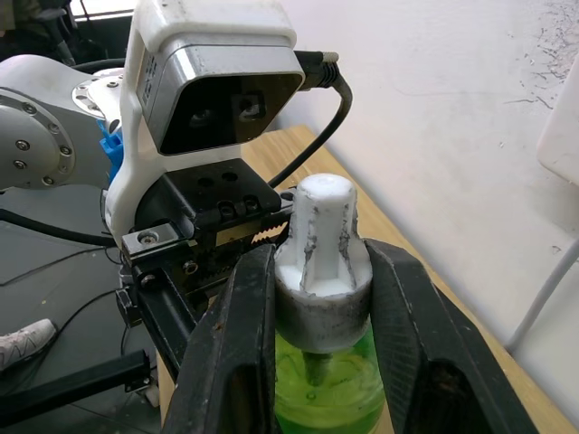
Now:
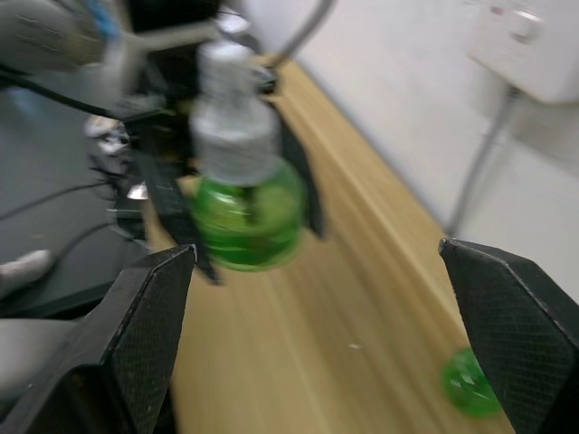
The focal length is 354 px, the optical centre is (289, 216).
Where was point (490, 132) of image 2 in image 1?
[569, 247]
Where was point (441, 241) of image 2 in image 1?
on the gripper
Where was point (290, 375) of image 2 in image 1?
out of view
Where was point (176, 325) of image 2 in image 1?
on the gripper
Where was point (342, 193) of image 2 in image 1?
hidden
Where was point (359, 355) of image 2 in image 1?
out of view
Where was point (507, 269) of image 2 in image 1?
on the gripper
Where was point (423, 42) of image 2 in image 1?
[472, 135]
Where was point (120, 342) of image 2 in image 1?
on the gripper
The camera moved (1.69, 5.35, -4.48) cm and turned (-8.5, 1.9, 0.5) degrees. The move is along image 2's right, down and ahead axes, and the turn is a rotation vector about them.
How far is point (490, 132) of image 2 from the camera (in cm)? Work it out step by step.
In image 1: (569, 247)
Lens distortion: small
Without the rotation = (569, 247) rotated by (8.5, -1.9, -0.5) degrees = (550, 192)
Parallax in x = 550 − 490 = 60 px
Pixels from centre = 550 − 289 = 261 px
Depth = (focal length × move right − pixels from centre × move ahead) / parallax = (354 × 1.69 − 261 × (-4.48)) / 60 = (598.26 − (-1169.28)) / 60 = 1767.54 / 60 = 29.5 cm
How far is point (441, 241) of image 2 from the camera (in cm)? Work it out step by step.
In image 1: it moves with the camera, so can't triangulate
Depth ≈ 10.3 cm
